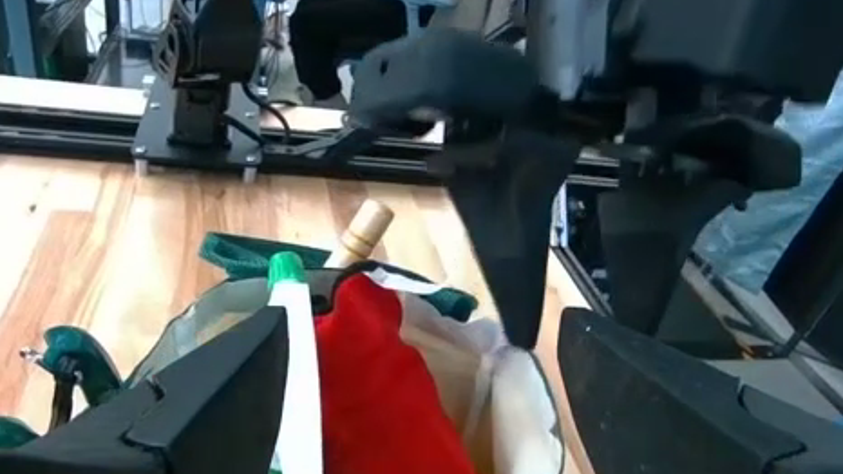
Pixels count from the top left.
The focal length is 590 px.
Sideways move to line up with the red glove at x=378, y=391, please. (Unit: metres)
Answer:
left: 0.008 m
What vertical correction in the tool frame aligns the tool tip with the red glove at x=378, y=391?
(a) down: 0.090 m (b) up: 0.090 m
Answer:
(a)
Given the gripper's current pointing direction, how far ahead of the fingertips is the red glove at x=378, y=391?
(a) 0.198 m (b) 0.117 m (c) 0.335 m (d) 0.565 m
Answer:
(b)
